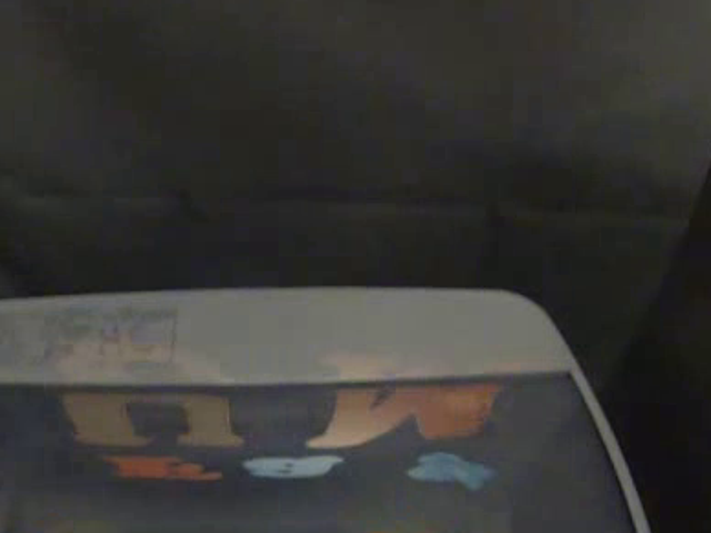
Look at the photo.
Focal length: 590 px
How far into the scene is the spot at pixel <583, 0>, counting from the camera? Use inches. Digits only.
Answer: 20.1
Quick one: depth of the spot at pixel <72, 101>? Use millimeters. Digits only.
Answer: 527
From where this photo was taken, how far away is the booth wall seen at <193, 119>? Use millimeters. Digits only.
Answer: 557
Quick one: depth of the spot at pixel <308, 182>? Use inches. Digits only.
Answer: 24.1
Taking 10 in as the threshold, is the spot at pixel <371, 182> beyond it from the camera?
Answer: yes
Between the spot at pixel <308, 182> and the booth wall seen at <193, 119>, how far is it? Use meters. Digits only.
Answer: 0.140
